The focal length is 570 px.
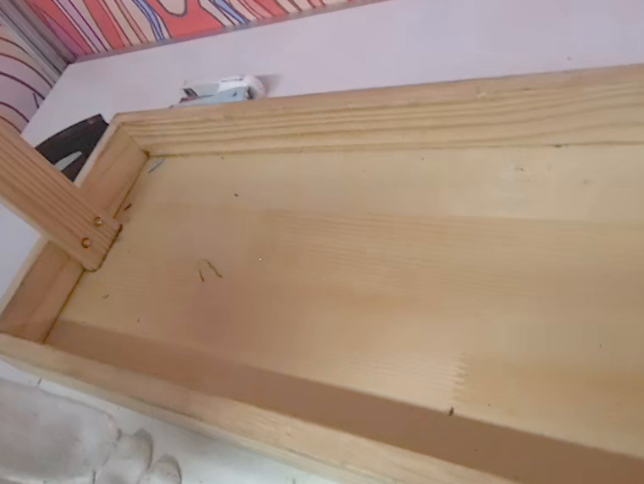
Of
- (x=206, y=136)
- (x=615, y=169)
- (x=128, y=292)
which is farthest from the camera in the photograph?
(x=206, y=136)

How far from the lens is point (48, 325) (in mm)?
506

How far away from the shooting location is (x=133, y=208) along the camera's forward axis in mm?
555

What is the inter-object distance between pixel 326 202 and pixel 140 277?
17.8 centimetres

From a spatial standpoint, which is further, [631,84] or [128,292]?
[128,292]

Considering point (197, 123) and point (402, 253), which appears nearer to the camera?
point (402, 253)

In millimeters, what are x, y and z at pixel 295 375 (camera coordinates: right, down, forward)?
(-18, 80, 376)

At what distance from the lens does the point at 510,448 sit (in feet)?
0.977

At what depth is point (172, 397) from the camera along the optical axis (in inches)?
13.83

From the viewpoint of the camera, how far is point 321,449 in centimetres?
29.4

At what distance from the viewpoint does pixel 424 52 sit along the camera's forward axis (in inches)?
19.52

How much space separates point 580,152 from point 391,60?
0.204 m

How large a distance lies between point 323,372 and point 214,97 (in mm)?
297

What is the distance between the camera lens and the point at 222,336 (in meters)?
0.422

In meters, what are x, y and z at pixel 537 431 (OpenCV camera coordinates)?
(0.109, 0.089, 0.297)

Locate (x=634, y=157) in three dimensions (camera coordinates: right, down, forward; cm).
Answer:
(19.1, -4.9, 35.0)

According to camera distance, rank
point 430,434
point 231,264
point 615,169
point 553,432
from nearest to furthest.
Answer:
point 553,432
point 430,434
point 615,169
point 231,264

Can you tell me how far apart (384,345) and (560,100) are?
183mm

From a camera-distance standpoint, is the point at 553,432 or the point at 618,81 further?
the point at 618,81

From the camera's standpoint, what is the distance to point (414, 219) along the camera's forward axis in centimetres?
39.9

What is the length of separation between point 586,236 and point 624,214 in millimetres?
24

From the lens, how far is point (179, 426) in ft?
1.305

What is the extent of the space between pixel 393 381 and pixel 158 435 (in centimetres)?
17.6
